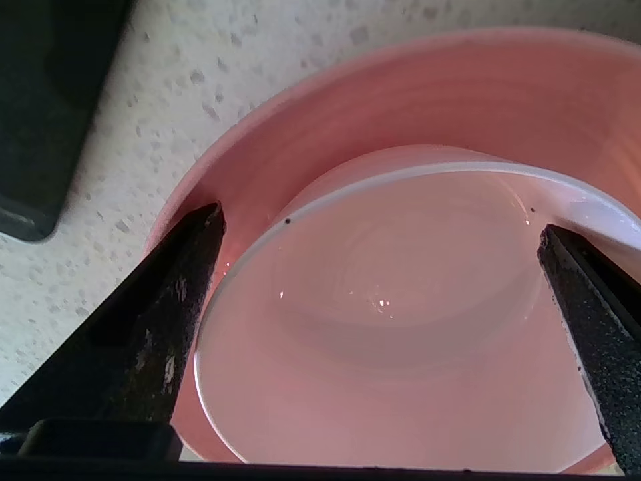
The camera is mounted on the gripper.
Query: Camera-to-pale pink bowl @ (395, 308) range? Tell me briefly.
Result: About 0.144 metres from the camera.
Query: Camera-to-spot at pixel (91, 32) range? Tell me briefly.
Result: About 0.106 metres from the camera.
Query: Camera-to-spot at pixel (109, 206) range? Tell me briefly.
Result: About 0.136 metres from the camera.
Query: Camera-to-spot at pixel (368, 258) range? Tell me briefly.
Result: About 0.135 metres from the camera.
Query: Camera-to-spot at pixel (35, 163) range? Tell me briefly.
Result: About 0.122 metres from the camera.
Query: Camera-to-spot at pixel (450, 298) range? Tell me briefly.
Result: About 0.142 metres from the camera.
